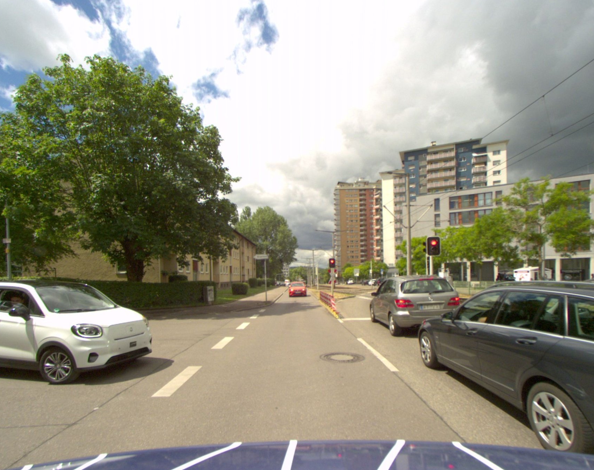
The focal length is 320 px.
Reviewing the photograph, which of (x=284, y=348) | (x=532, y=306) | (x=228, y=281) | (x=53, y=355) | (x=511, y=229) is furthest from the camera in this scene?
(x=228, y=281)

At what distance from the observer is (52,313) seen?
229 inches

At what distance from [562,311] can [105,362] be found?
575 centimetres

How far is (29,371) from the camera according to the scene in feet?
14.7

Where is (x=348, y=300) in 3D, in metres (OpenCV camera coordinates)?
(3.69, 4.71, 22.28)

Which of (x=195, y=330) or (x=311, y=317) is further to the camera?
(x=311, y=317)

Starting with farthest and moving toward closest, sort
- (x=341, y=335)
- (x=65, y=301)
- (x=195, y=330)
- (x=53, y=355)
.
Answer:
1. (x=195, y=330)
2. (x=341, y=335)
3. (x=65, y=301)
4. (x=53, y=355)

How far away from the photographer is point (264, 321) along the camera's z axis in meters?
12.4

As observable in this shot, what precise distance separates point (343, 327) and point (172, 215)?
1010cm

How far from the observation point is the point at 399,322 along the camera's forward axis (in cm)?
766

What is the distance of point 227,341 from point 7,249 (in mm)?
15296

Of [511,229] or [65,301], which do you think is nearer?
[65,301]

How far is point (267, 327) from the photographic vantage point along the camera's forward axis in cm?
1086

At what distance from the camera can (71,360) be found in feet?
14.3

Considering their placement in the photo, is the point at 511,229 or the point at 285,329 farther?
the point at 511,229

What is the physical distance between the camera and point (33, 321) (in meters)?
4.60

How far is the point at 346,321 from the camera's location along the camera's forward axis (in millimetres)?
11827

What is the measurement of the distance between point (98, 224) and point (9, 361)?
993 cm

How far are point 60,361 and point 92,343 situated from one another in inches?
19.3

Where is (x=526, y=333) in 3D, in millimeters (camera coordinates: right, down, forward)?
(2521, 1092, 3394)

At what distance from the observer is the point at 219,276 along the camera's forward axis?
41.7 metres

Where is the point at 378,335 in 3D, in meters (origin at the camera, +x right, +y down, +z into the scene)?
(2.35, 2.90, 8.90)

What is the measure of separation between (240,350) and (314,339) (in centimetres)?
219
